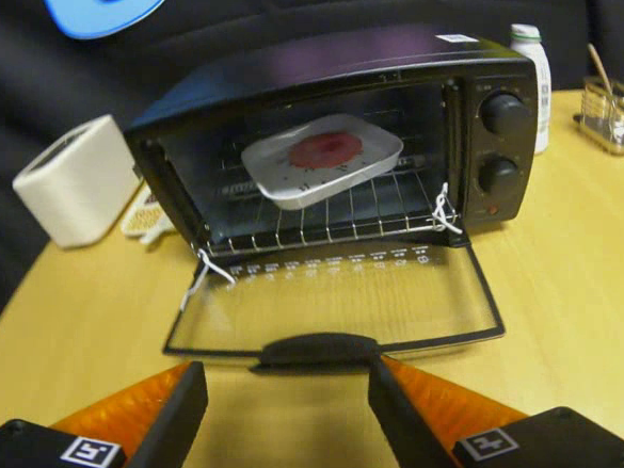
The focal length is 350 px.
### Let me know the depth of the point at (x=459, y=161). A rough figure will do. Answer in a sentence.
The depth of the point at (x=459, y=161) is 27 centimeters.

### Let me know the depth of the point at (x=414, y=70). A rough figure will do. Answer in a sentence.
The depth of the point at (x=414, y=70) is 21 centimeters.

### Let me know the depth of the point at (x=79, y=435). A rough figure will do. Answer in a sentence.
The depth of the point at (x=79, y=435) is 7 centimeters.

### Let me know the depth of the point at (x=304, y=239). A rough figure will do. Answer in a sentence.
The depth of the point at (x=304, y=239) is 31 centimeters.

